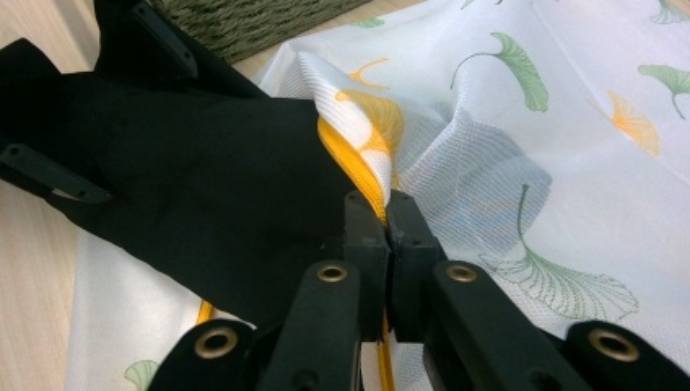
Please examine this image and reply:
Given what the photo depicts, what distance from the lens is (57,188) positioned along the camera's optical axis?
0.494 ft

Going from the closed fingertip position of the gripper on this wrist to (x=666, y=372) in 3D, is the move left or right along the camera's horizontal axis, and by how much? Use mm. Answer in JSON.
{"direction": "right", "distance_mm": 39}

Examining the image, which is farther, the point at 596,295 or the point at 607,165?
the point at 607,165

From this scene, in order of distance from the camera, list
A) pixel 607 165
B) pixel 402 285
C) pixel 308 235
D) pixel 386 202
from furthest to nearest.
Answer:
1. pixel 607 165
2. pixel 308 235
3. pixel 386 202
4. pixel 402 285

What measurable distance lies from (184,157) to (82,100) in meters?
0.064

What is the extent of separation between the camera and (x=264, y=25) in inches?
10.36

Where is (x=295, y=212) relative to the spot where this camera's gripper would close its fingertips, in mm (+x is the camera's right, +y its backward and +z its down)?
(-35, -74, 3)

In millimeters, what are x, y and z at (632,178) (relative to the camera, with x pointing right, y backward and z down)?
(196, -239, -11)

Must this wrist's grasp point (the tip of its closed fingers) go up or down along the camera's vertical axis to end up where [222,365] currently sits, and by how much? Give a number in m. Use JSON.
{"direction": "down", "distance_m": 0.020}

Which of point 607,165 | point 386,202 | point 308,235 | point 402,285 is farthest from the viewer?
point 607,165

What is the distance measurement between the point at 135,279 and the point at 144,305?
0.016 m

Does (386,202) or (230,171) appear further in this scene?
(230,171)

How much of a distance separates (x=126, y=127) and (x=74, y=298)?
9.9 centimetres

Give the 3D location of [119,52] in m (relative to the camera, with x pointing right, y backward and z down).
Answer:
(-0.118, -0.184, -0.074)

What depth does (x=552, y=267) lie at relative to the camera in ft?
0.678

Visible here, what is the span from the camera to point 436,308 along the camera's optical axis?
0.235ft

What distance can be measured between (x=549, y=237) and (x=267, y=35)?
244 millimetres

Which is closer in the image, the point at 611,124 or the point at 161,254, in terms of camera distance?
the point at 161,254

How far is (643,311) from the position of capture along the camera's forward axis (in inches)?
7.74

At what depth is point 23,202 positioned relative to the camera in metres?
0.218

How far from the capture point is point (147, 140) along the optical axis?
18.7 centimetres

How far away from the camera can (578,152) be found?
0.245 meters

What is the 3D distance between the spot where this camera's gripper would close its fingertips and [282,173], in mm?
88

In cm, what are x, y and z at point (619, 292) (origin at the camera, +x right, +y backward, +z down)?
(15.7, -20.1, 5.6)

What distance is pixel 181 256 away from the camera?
0.185 m

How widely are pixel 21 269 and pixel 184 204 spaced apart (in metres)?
0.106

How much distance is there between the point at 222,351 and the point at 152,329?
160mm
